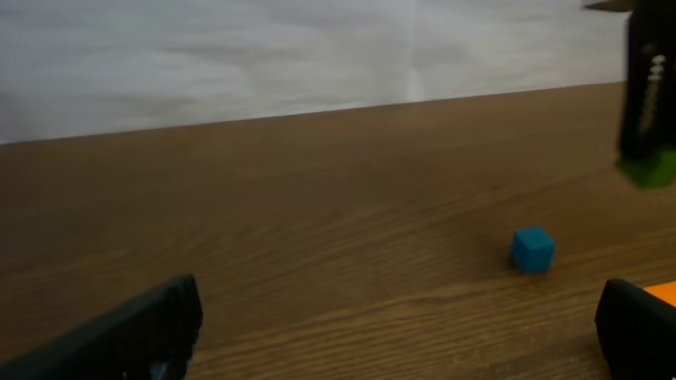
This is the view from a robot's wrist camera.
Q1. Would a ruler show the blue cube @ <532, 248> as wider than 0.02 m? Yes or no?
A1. Yes

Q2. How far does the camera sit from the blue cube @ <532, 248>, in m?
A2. 0.346 m

